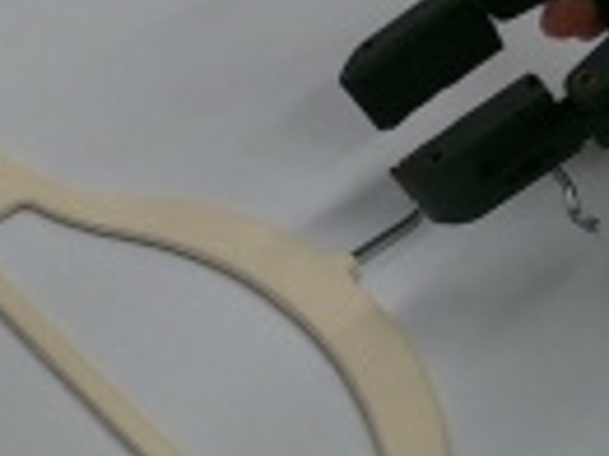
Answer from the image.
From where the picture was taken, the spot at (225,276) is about 25.5 centimeters away.
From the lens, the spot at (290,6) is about 34.8 centimeters away.
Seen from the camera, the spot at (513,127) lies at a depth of 23.0 centimeters.
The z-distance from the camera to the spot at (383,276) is 26.1 centimeters.
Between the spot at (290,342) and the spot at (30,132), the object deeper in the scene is the spot at (30,132).
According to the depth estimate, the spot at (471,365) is 24.4 centimeters from the camera.
